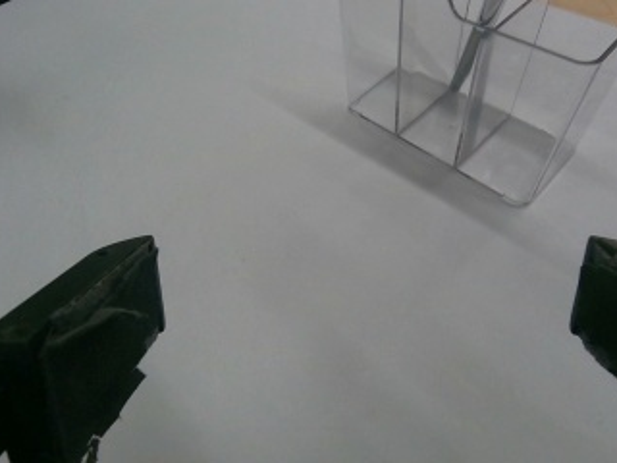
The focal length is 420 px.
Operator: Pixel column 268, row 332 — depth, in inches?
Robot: Somewhere near 7.7 in.
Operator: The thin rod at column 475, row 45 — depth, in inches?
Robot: Somewhere near 6.6 in.
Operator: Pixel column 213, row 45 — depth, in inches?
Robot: Somewhere near 13.2 in.
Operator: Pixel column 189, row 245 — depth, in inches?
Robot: Somewhere near 9.0 in.
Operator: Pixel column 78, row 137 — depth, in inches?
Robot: Somewhere near 11.5 in.
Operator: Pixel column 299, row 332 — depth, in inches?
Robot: Somewhere near 7.6 in.
